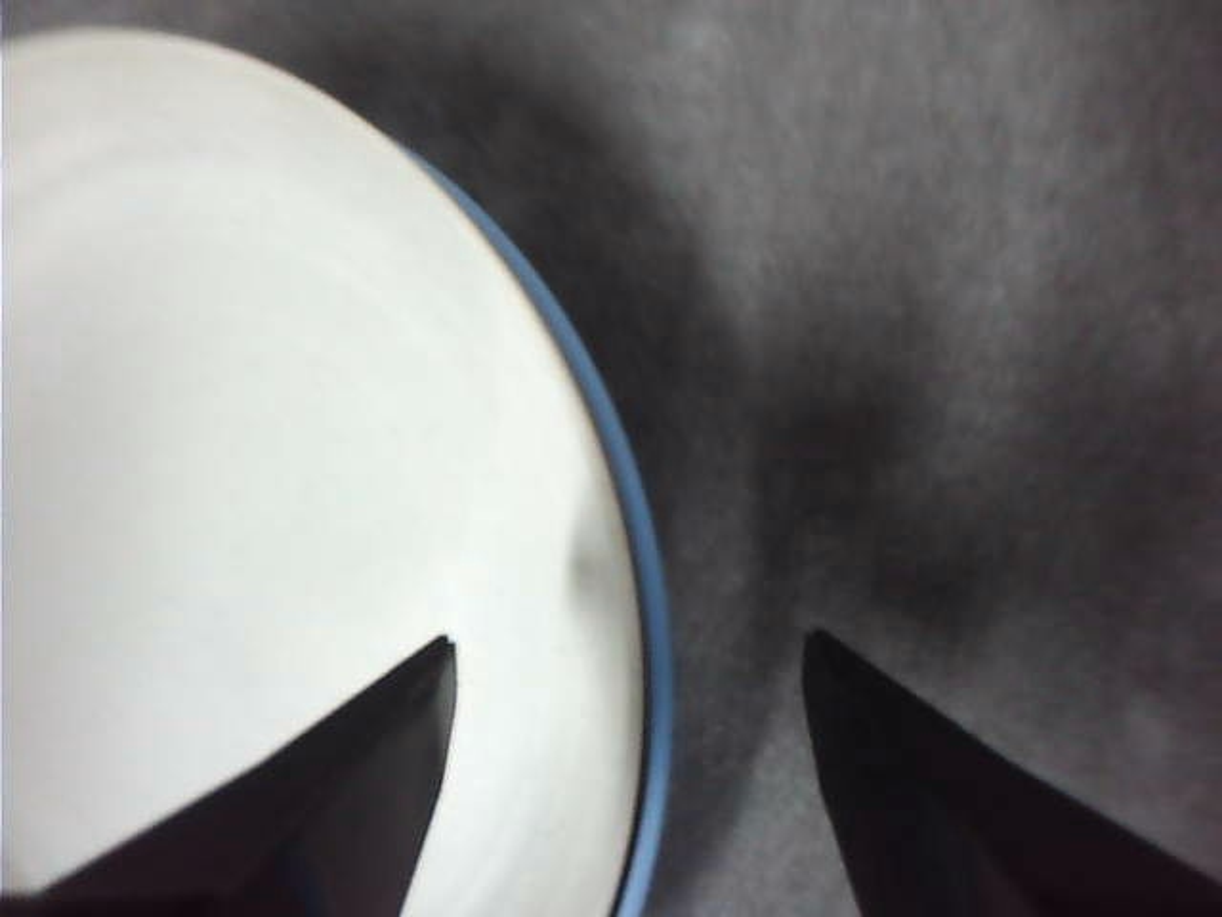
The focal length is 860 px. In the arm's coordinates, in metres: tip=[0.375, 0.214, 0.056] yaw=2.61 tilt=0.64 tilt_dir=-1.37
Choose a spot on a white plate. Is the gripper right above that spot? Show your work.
White plate: pixel (249, 440)
Going straight down, the gripper lands at: (636, 661)
Offset right in the picture ≈ -0.085 m
Offset up in the picture ≈ 0.036 m
Picture right, in the arm's axes = (cos(yaw), sin(yaw)) = (cos(2.61), sin(2.61)) = (-0.862, 0.507)
Picture up, in the arm's axes = (-sin(yaw), cos(yaw)) = (-0.507, -0.862)
Move = offset right × picture right + offset up × picture up = -0.085 × (-0.862, 0.507) + 0.036 × (-0.507, -0.862) = (0.055, -0.074) m
Goal = tip + move = (0.375, 0.214) + (0.055, -0.074) = (0.430, 0.140) m
Length of the move = √(0.055² + (-0.074)²) = 0.092 m
Lined up (within 0.02 m)? 0.092 ≥ 0.02, so no
